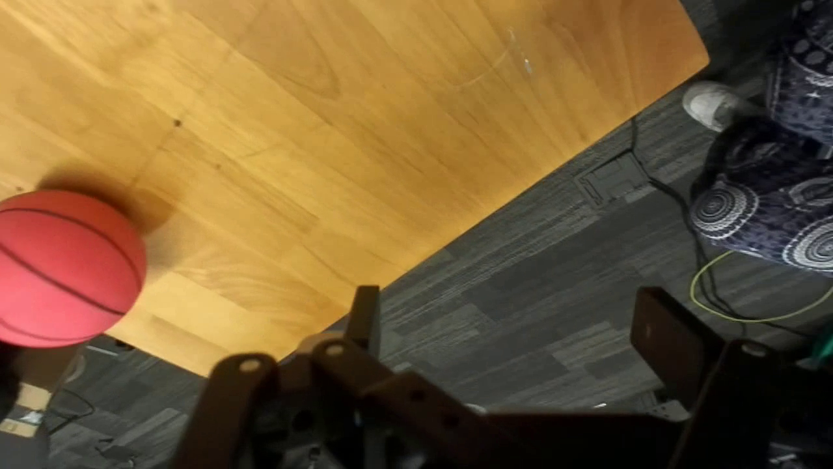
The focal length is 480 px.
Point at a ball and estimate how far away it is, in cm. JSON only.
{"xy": [73, 262], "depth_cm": 35.1}
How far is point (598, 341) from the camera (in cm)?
187.1
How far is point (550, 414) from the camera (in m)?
0.10
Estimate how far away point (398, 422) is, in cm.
8.6
